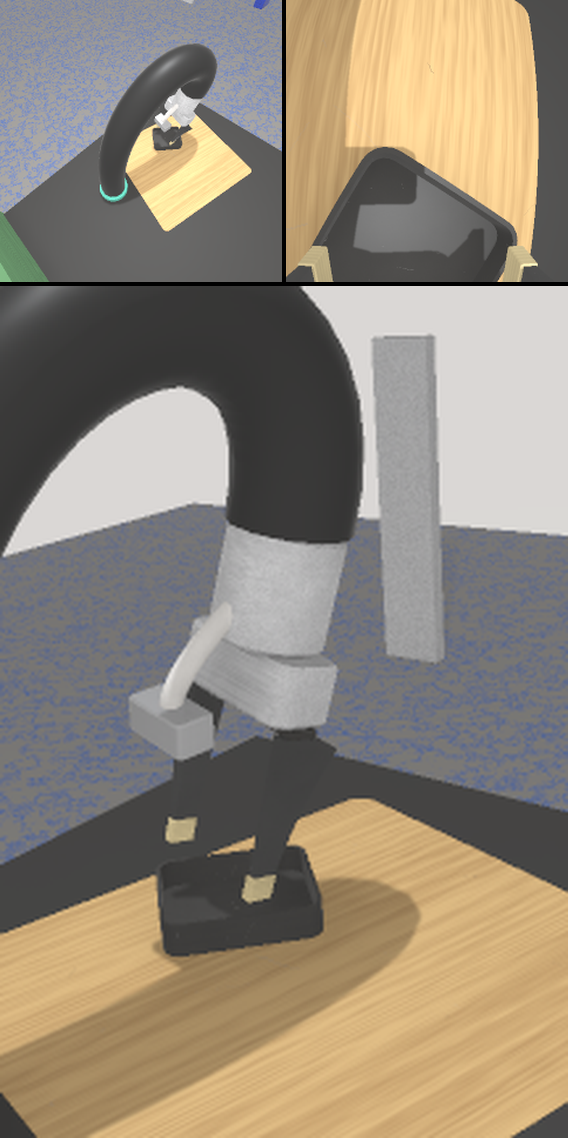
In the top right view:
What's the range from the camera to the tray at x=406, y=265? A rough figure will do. 124 millimetres.
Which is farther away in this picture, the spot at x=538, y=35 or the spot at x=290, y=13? The spot at x=538, y=35.
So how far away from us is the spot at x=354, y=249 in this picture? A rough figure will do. About 121 millimetres from the camera.
